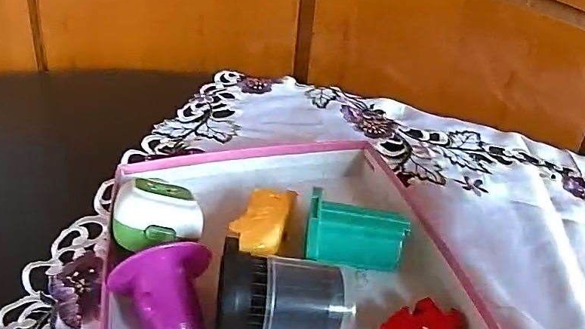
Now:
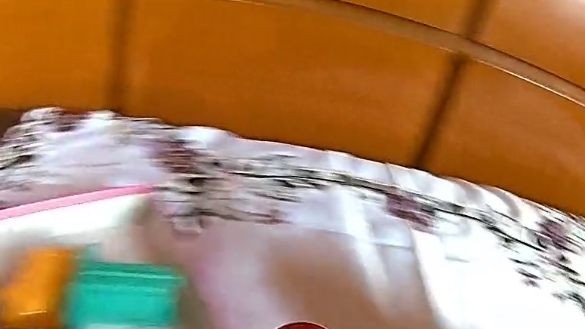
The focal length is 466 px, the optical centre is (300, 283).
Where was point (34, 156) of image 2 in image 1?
[229, 112]
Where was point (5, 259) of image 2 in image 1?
[217, 199]
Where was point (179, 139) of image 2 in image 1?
[370, 108]
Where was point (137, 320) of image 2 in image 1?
[365, 262]
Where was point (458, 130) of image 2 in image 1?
out of view
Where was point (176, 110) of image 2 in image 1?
[360, 83]
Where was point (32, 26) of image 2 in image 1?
out of view
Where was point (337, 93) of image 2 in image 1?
[514, 78]
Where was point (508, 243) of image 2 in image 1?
out of view
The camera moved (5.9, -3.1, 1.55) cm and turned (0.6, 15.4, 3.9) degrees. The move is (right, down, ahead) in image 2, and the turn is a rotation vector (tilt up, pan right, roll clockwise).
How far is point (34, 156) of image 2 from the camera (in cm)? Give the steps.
Match in image 1: (229, 112)
Lens distortion: too large to triangulate
Estimated depth ≈ 37.2 cm
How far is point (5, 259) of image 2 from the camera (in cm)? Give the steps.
Match in image 1: (217, 199)
Lens distortion: too large to triangulate
Estimated depth ≈ 27.7 cm
